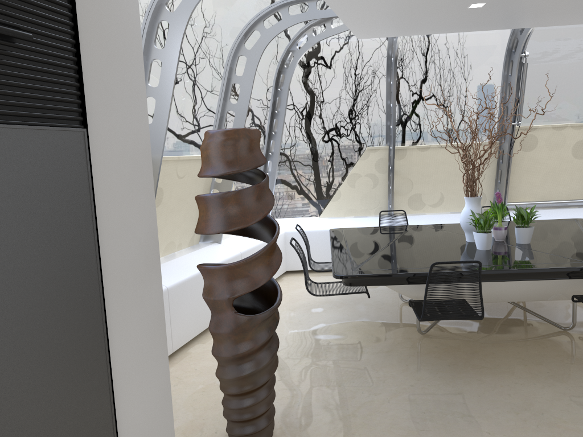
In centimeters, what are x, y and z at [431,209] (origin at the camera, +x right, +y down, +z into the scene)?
(207, -13, 747)

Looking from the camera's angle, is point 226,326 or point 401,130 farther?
point 401,130

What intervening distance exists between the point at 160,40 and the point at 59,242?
288cm

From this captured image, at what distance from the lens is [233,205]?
268cm

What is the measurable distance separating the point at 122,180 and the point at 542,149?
652 cm

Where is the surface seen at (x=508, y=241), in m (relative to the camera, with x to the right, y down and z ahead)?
(2.06, 0.22, 4.79)

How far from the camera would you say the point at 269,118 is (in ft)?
22.9

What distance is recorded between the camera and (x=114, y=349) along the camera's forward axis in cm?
205

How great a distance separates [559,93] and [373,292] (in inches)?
147

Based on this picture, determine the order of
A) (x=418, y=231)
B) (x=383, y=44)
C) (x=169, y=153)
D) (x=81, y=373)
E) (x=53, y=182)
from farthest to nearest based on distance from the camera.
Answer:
(x=383, y=44) → (x=418, y=231) → (x=169, y=153) → (x=81, y=373) → (x=53, y=182)

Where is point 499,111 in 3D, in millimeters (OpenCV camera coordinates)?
(2844, -1459, 6901)

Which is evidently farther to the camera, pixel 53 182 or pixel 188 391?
pixel 188 391

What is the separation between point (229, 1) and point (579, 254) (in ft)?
12.2

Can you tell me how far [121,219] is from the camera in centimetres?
210

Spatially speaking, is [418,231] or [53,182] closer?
[53,182]

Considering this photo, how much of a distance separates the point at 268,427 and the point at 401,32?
4.15 metres

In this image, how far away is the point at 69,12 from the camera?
1.82 m

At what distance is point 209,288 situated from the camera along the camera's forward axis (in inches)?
110

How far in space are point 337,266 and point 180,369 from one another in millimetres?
1519

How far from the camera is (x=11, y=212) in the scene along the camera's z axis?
1566 millimetres

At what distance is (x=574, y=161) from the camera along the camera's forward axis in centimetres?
708

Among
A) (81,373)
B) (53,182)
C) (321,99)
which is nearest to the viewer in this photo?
(53,182)

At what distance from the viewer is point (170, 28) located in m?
3.91
